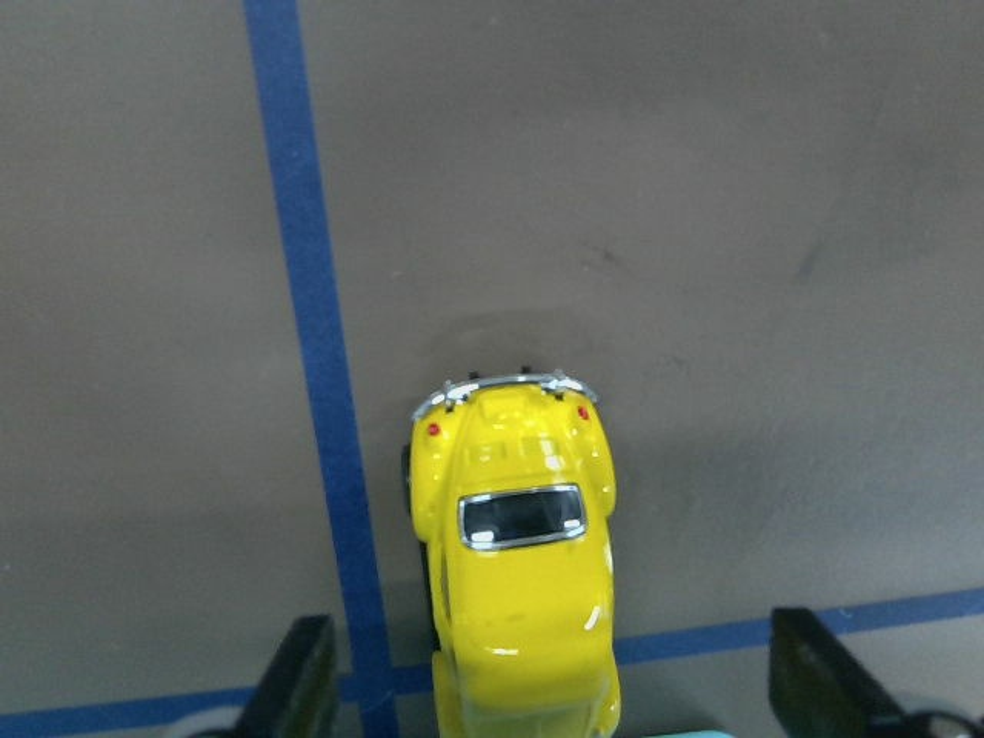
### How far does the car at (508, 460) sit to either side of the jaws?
Left by 9 mm

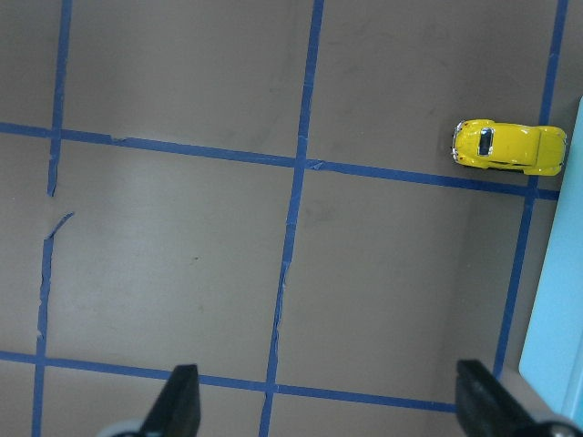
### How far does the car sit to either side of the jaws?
Right by 167 mm

